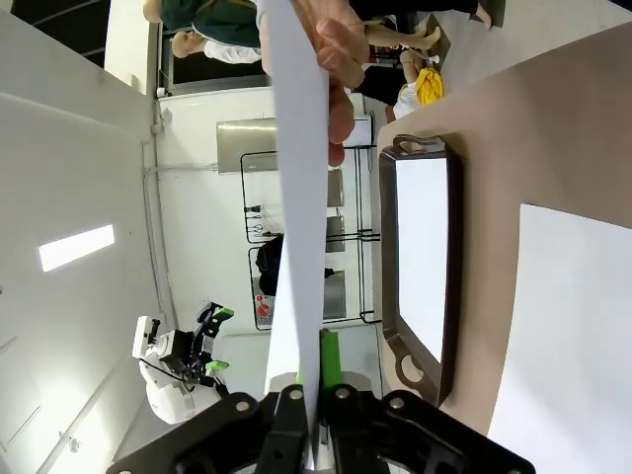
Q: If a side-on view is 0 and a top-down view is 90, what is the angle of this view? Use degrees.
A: 5
